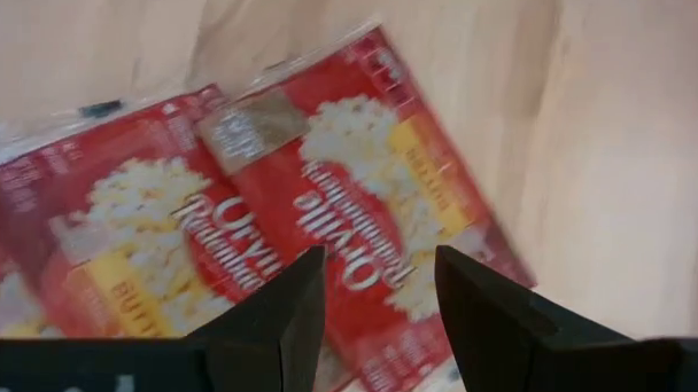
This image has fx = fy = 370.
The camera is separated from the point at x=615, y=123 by 20.8 cm.
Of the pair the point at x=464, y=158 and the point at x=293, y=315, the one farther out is the point at x=464, y=158.
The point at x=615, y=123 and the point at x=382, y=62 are 13.9 cm apart.
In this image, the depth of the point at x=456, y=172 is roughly 18.8 cm.
